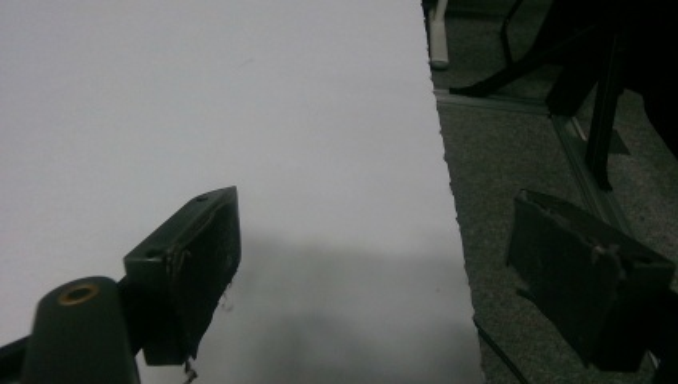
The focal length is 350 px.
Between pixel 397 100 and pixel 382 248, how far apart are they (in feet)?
0.320

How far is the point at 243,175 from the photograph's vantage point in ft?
0.514

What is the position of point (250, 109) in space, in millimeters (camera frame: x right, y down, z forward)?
(-47, -44, 186)

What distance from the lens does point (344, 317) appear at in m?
0.118

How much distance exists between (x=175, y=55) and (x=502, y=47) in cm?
150.3

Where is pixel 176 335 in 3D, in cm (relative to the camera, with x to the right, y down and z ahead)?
(-3.1, 2.8, 6.6)

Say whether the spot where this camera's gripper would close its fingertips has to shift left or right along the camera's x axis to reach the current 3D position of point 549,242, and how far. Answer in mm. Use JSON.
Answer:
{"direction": "right", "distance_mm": 39}

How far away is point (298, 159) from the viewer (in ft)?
0.539

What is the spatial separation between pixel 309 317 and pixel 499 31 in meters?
1.726

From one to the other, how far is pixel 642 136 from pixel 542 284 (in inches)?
57.31

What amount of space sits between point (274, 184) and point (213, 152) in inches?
1.42

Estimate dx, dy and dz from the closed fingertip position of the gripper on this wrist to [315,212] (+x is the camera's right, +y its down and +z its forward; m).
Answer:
(-0.018, 0.002, 0.033)

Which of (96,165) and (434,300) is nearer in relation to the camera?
(434,300)

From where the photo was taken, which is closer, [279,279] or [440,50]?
[279,279]

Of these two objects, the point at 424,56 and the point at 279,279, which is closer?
the point at 279,279

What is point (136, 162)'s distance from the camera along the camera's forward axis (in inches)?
6.27

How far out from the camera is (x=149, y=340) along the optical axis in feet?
0.219

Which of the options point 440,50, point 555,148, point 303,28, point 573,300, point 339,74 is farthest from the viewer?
point 440,50

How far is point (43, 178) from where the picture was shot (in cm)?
15.1

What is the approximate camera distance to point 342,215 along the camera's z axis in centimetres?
14.5

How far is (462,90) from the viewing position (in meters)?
1.216

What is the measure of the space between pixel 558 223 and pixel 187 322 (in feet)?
0.264

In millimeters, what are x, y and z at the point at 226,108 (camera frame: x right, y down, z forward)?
(-60, -45, 186)

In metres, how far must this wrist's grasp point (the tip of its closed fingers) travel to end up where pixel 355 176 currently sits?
0.048

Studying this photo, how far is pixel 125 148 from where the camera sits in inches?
6.49

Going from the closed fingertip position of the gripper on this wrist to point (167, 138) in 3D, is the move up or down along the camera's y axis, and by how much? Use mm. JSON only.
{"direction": "up", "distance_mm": 33}

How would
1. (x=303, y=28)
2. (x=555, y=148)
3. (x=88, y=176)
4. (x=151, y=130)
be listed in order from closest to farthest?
(x=88, y=176) < (x=151, y=130) < (x=303, y=28) < (x=555, y=148)
